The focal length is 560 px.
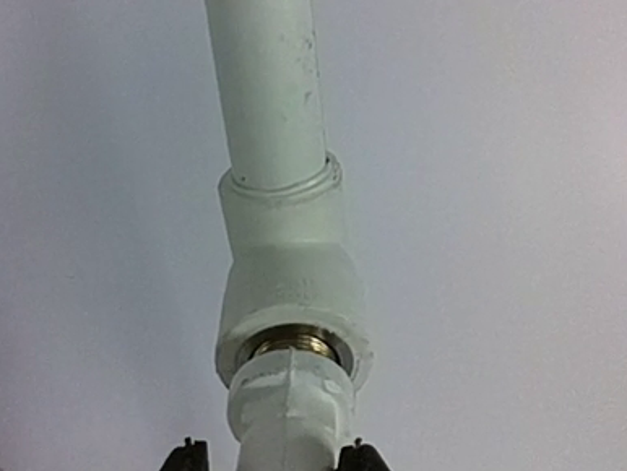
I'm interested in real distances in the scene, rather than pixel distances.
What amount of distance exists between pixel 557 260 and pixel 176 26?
479 millimetres

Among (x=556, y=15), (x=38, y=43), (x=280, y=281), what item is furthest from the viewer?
(x=556, y=15)

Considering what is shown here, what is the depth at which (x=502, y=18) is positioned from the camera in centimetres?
54.5

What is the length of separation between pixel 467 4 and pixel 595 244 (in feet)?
1.00

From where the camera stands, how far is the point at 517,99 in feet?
1.84

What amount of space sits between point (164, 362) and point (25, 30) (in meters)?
0.38

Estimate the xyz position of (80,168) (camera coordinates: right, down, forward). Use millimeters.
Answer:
(-233, -66, 525)

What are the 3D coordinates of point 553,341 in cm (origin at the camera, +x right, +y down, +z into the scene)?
(27.8, 12.6, 60.5)

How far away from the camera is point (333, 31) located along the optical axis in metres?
0.53

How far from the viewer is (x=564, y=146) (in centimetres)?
57.3

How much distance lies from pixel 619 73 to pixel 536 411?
1.332 ft

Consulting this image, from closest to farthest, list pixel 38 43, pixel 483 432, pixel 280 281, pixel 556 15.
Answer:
pixel 280 281, pixel 38 43, pixel 556 15, pixel 483 432

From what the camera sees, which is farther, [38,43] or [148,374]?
[148,374]

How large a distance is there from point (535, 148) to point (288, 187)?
499 mm

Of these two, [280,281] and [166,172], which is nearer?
[280,281]

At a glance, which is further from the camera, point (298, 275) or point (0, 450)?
point (0, 450)

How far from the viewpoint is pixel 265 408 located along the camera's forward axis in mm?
101

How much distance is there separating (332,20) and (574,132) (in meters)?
0.29

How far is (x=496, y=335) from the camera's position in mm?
596

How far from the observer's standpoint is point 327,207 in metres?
0.14

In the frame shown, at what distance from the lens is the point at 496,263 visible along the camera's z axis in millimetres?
584

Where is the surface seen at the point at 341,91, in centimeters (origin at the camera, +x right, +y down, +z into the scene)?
(2.9, -14.1, 54.0)

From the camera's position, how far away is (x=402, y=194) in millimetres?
562
